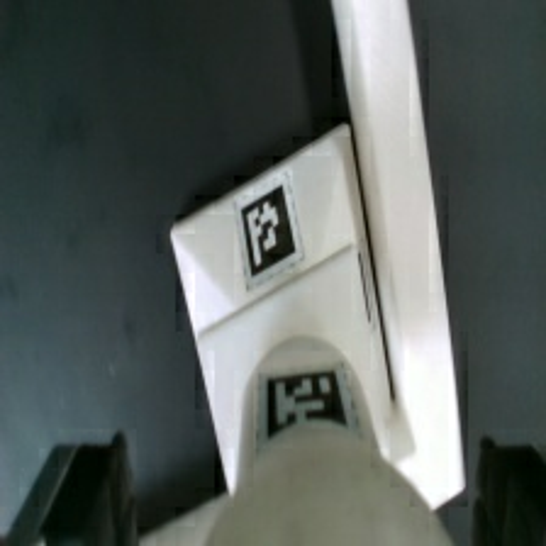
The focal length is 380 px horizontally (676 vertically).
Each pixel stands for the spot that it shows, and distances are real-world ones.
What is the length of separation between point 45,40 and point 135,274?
68 millimetres

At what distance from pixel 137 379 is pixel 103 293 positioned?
1.13 inches

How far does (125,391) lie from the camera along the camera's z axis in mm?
193

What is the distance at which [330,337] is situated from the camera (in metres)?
0.13

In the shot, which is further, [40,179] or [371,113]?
[40,179]

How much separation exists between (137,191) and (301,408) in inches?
4.42

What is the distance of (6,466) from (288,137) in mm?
170

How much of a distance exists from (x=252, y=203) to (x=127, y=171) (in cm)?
5.8

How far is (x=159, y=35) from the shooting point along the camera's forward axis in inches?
6.71

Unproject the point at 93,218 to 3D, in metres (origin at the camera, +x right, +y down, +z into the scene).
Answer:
(-0.085, -0.013, 0.180)

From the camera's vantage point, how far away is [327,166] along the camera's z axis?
0.557ft

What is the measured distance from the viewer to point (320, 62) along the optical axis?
17.6cm

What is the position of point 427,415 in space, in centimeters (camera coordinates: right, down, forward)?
(6.7, 3.7, 17.2)

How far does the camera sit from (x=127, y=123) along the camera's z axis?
6.89 inches

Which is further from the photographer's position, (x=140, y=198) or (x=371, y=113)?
(x=140, y=198)

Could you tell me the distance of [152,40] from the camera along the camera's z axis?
0.17 m

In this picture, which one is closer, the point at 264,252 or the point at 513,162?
the point at 264,252

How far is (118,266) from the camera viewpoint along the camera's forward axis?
18.4cm

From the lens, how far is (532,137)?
0.19 meters

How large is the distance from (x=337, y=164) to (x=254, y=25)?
51 mm

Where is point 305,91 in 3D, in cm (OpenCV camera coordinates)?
(1.3, -4.6, 17.8)
